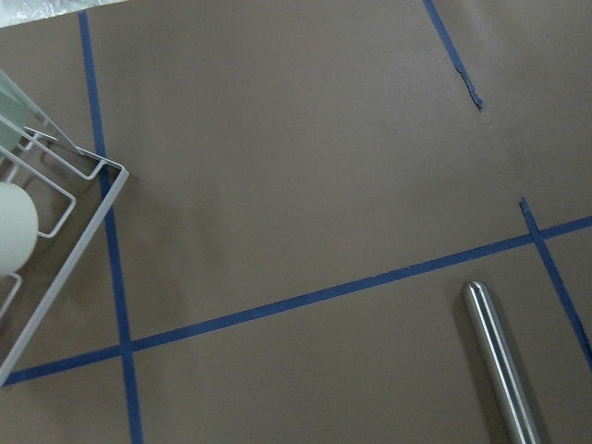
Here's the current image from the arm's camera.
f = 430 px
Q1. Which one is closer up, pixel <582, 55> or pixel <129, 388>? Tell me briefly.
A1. Pixel <129, 388>, it seems.

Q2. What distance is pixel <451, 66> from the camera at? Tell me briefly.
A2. I'd estimate 481 millimetres.

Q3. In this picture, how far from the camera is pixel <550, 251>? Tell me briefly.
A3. Roughly 417 millimetres.

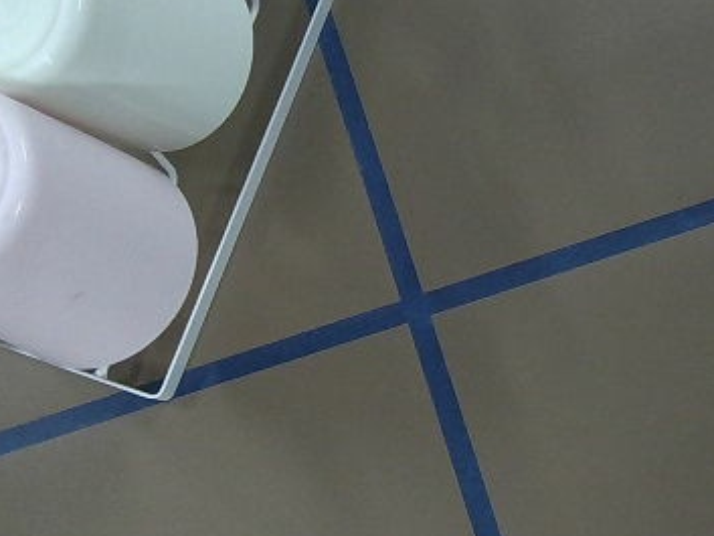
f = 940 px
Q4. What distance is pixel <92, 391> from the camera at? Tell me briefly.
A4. I'd estimate 407 millimetres.

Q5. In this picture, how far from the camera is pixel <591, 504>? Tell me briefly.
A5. Roughly 371 millimetres.

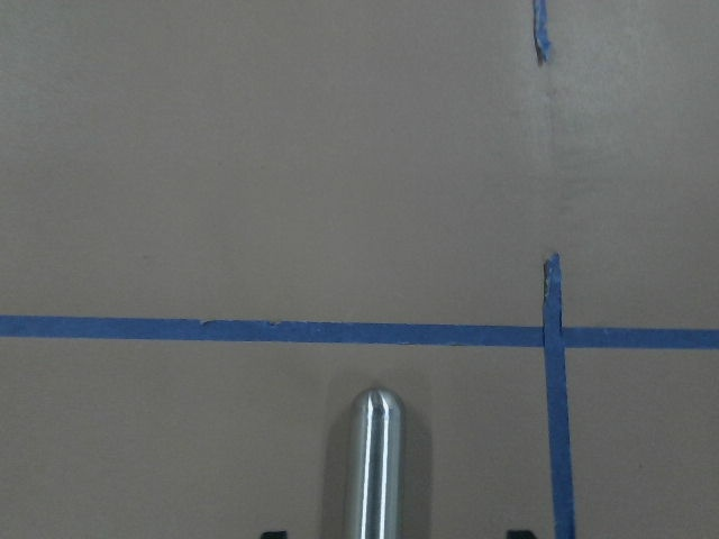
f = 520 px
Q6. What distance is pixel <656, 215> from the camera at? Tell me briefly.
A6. I'd estimate 266 millimetres.

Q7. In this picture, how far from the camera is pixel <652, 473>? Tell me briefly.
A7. Roughly 242 millimetres.

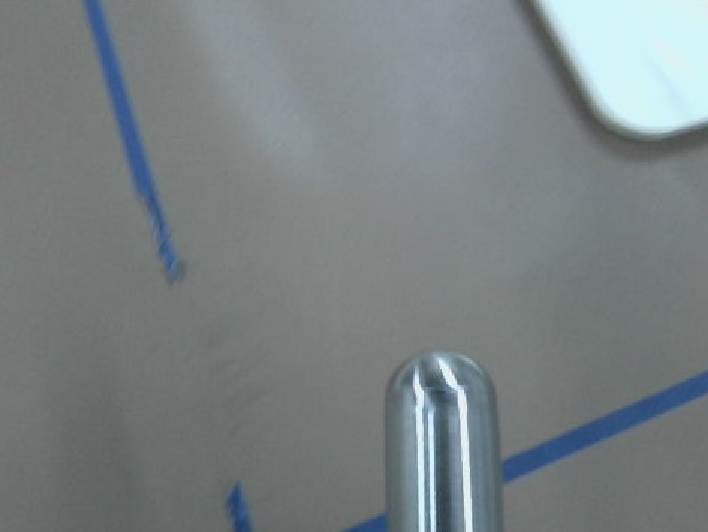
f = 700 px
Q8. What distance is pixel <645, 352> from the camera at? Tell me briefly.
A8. I'd estimate 343 millimetres.

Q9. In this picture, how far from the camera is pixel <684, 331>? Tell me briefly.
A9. Roughly 348 millimetres.

